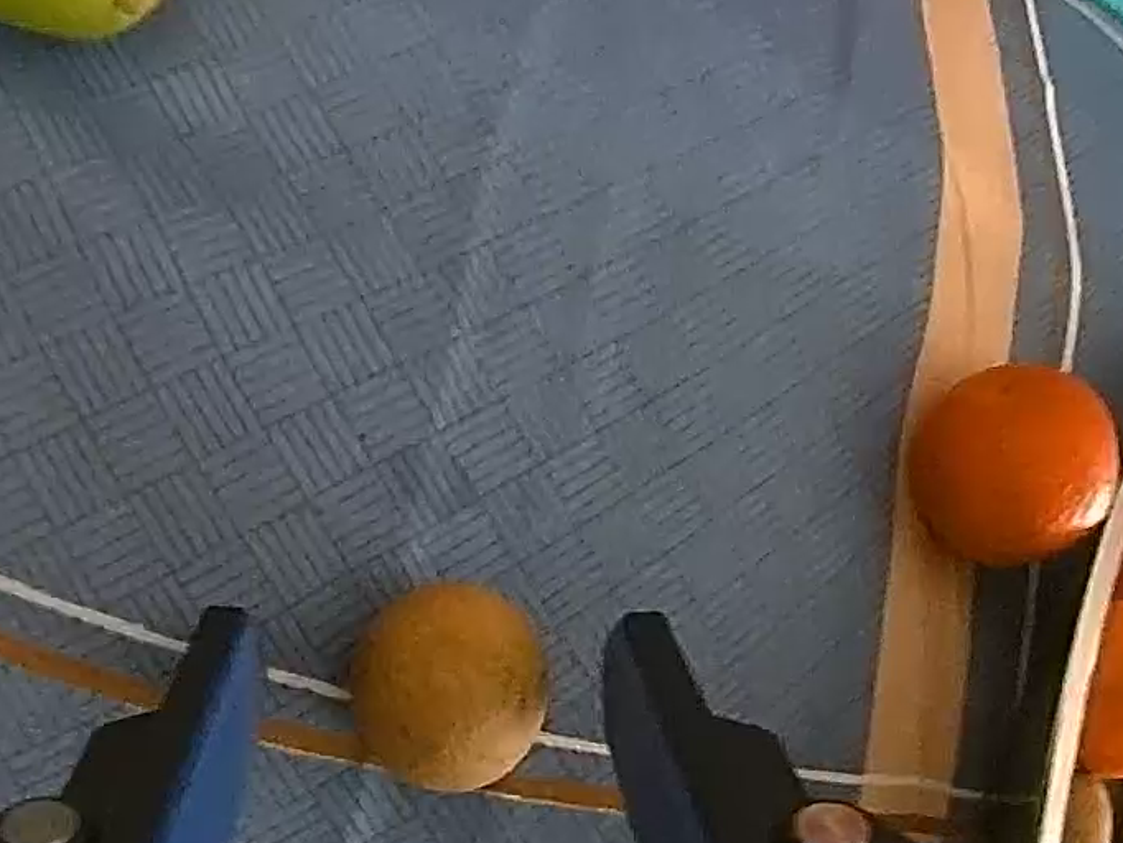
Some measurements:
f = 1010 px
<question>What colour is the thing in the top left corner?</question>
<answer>It is yellow-green.</answer>
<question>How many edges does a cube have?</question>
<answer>A cube has 12 edges.</answer>
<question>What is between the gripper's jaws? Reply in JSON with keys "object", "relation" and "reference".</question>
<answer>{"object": "round brown object", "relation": "between", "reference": "gripper jaws"}</answer>
<question>Tell me if the object at pixel (x=447, y=685) is wider than 1 centimetre. True or false?</question>
<answer>true</answer>
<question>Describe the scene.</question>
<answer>A gripper with two dark jaws reaches over a blue-grey surface with a woven-looking pattern, and a round brown object sits between the jaws. A shiny orange fruit is at the right, and part of a yellow-green object shows in the top left corner. Tan and white stripes run along the right side and across the bottom.</answer>
<question>Tell me which of the object at pixel (x=447, y=685) and the blue cloth at pixel (x=407, y=195) is more distant from the lens.</question>
<answer>blue cloth</answer>
